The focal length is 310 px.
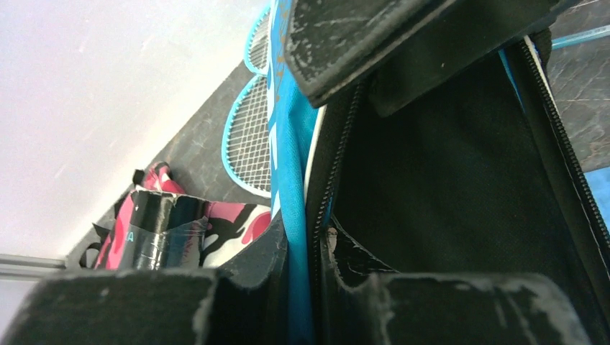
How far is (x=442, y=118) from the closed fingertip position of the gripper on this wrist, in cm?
11.0

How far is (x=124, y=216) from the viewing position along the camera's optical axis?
395 mm

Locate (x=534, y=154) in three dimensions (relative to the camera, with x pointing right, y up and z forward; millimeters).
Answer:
(119, 10, 164)

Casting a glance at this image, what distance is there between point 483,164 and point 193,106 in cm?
42.3

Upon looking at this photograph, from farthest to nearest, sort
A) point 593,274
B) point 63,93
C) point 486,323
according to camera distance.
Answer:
point 63,93 > point 593,274 > point 486,323

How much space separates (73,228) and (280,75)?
60.8cm

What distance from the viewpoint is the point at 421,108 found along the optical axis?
0.201 m

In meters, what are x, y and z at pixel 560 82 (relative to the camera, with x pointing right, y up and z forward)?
(0.174, 0.063, 0.213)

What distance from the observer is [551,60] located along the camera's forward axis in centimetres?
22.2

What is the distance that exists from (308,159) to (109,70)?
0.430 m

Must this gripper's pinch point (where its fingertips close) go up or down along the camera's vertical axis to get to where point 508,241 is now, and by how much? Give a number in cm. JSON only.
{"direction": "down", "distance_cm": 2.0}

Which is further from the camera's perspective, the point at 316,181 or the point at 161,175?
the point at 161,175

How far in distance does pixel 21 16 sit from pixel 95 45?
6.8 centimetres

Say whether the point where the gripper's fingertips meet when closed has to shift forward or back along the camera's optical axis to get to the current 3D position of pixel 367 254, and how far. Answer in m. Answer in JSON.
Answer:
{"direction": "back", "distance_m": 0.061}

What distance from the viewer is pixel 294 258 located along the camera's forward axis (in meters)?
0.100

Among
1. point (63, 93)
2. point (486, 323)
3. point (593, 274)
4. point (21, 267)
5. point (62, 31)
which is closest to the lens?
point (486, 323)

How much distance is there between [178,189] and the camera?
0.385m

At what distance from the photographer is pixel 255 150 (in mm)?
361

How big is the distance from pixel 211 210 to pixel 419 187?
8.65 inches

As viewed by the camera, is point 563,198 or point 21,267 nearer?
point 563,198

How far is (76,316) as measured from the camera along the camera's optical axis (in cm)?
3.1

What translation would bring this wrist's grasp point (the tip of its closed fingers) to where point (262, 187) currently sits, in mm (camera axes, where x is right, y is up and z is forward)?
(-48, 4, 184)

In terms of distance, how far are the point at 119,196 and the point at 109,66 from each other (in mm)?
222

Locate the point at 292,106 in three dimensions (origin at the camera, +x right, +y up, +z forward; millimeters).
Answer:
(-6, 24, 113)

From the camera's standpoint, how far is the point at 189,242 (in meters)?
0.275

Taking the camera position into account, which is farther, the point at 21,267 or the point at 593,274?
the point at 21,267

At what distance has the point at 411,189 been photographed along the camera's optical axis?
0.207 metres
